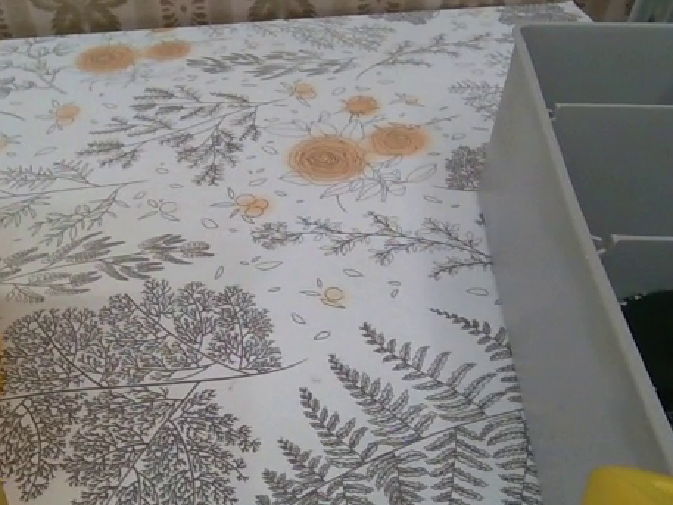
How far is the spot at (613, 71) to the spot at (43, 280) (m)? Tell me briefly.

0.251 m

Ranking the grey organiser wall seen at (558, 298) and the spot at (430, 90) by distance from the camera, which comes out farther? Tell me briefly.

The spot at (430, 90) is further away.

